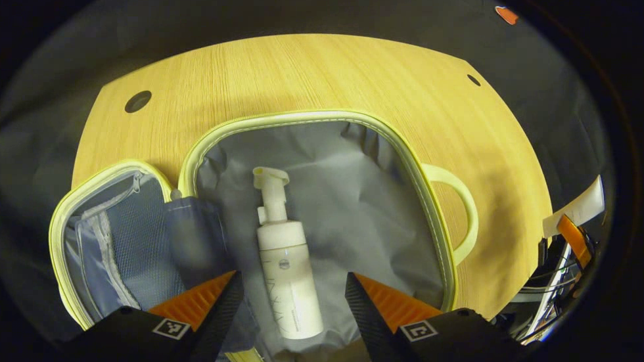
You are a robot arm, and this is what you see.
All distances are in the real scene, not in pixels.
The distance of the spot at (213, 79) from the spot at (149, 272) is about 35 cm.
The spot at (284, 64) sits 33 cm from the camera.
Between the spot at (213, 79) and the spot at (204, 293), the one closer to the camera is the spot at (204, 293).
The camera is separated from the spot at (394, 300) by 10 cm.
